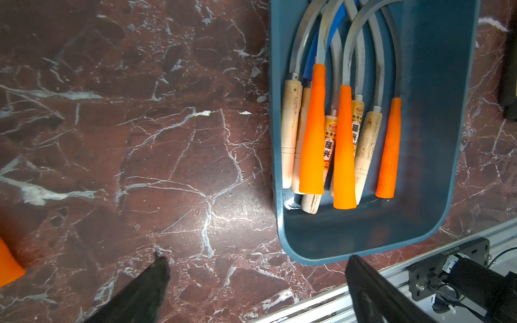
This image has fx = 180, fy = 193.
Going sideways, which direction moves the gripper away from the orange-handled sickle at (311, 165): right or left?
left
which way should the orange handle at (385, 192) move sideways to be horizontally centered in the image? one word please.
left
